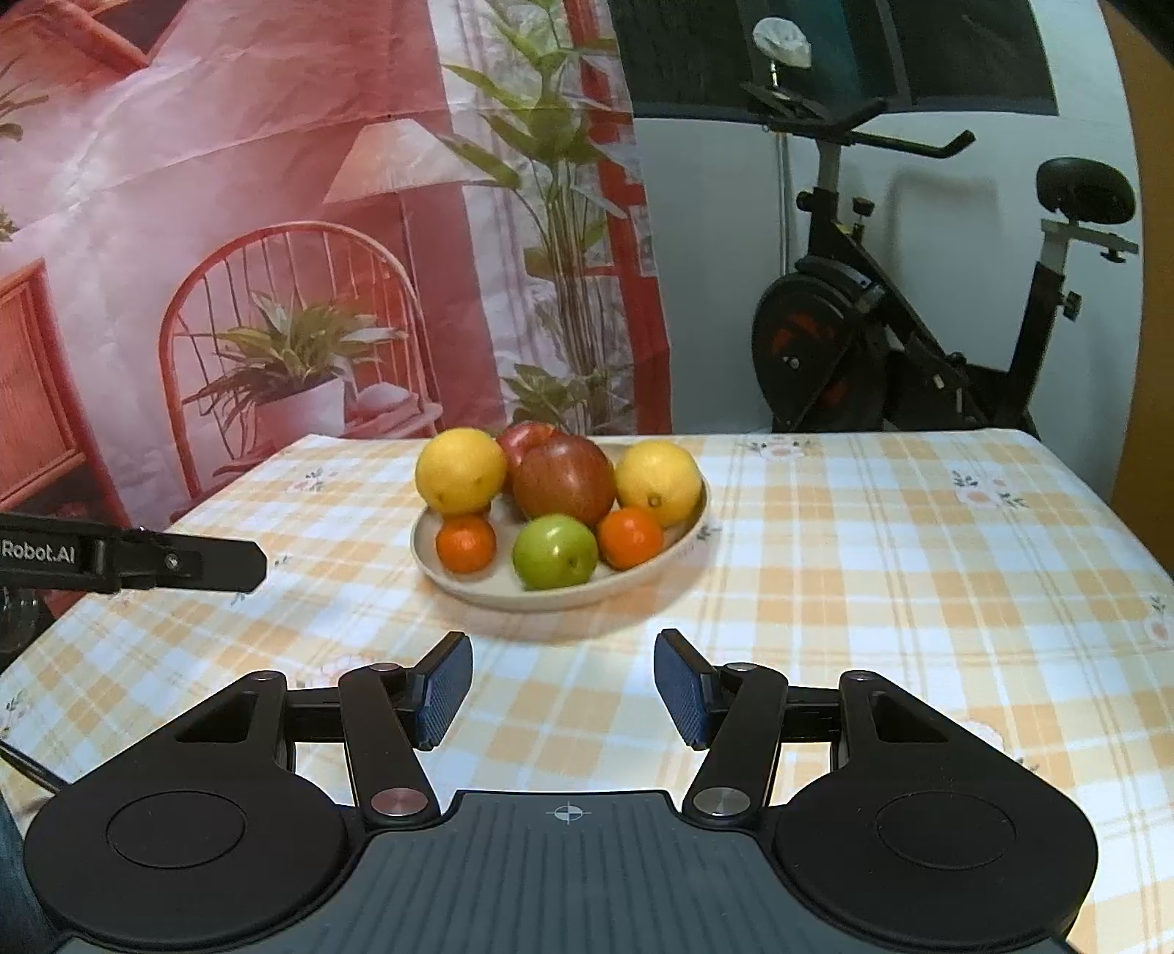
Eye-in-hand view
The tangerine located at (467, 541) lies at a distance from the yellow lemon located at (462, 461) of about 49 millimetres.
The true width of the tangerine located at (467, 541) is 38 millimetres.
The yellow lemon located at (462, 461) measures 59 millimetres across.
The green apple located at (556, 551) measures 47 millimetres across.
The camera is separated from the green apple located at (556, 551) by 288 millimetres.
